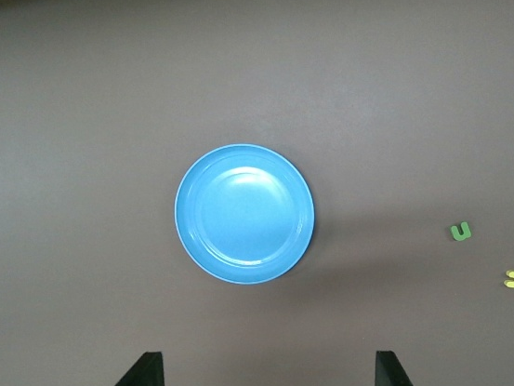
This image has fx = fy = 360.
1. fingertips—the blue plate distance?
372 mm
